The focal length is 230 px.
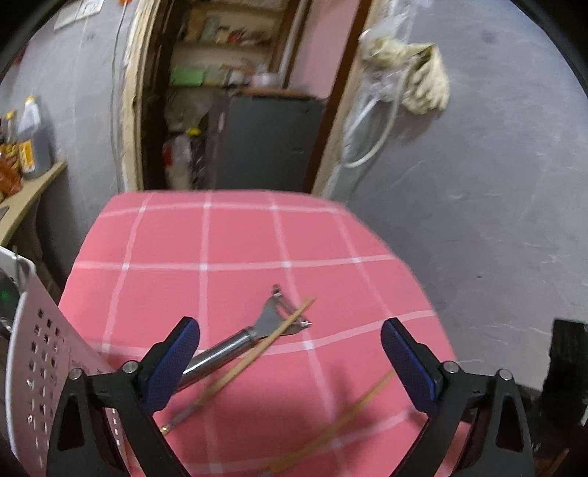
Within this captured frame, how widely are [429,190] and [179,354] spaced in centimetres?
72.2

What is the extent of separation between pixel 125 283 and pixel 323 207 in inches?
12.76

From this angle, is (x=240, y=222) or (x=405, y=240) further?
(x=405, y=240)

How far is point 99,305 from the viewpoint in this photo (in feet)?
0.587

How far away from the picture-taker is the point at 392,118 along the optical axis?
572mm

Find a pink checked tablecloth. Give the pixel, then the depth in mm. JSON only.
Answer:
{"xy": [235, 235], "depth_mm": 297}

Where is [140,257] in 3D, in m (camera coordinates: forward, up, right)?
(0.238, -0.002, -0.187)

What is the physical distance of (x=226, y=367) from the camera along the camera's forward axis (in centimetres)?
18.0

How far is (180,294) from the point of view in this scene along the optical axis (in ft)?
0.733

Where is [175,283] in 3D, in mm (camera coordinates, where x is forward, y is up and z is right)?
(230, -31, -129)

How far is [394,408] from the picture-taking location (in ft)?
0.554

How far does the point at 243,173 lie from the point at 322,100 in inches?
22.65

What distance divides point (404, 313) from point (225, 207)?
289 millimetres

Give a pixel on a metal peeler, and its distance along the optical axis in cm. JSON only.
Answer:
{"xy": [235, 347], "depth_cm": 18.4}

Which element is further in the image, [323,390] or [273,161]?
[273,161]

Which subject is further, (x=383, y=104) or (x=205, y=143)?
(x=205, y=143)

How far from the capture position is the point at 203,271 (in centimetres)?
25.2

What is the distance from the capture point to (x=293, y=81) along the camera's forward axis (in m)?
1.291

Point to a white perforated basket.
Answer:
[33,352]

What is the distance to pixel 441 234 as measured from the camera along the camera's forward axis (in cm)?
56.0
